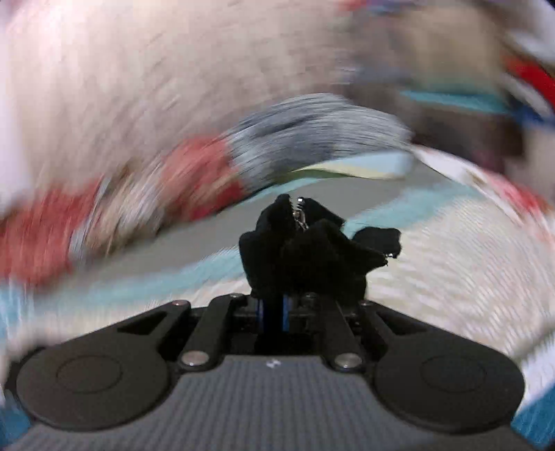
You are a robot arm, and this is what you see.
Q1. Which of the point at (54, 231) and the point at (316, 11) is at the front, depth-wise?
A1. the point at (54, 231)

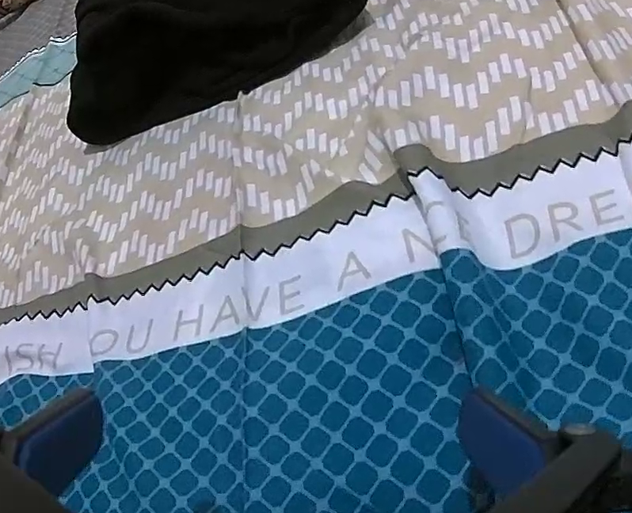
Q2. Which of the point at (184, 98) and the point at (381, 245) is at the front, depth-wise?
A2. the point at (381, 245)

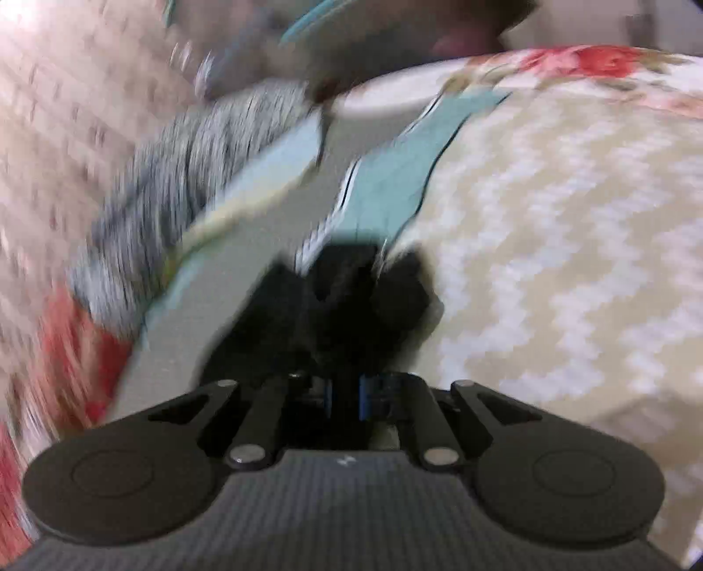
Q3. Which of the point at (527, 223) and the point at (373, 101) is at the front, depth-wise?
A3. the point at (527, 223)

